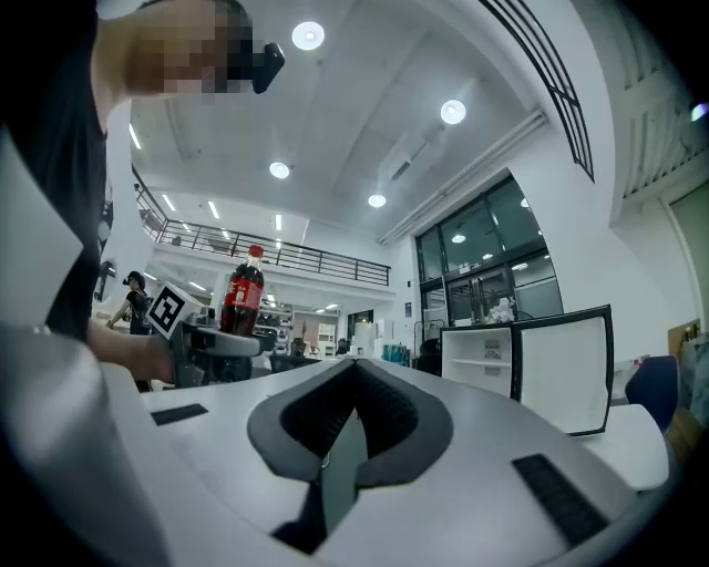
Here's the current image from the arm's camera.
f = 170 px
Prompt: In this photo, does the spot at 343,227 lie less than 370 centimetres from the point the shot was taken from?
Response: no

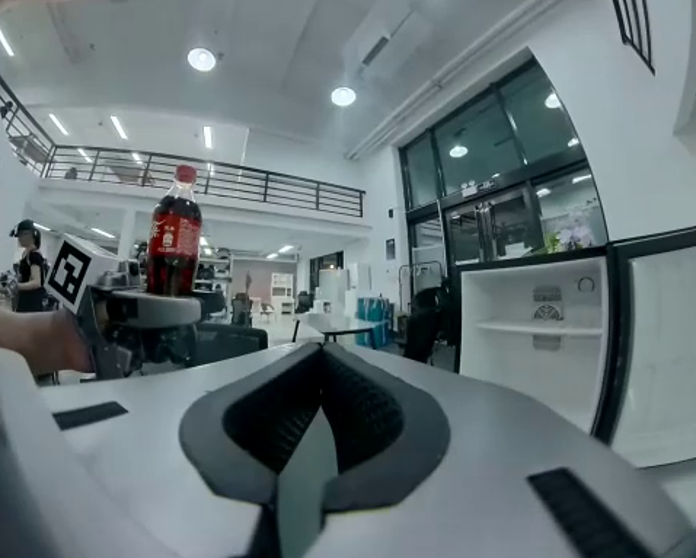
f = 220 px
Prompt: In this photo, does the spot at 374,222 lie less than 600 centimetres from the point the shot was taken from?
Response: yes

